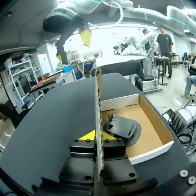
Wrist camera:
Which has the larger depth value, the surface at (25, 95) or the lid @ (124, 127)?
The surface at (25, 95) is the farther one.
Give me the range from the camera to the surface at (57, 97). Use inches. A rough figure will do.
That's 21 inches.
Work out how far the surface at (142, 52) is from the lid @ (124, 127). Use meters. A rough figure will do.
Somewhere around 2.03 meters.
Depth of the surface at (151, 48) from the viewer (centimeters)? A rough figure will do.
123 centimeters.
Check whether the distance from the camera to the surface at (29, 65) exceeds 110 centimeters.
Yes.
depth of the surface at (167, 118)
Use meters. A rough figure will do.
The depth is 0.88 meters.
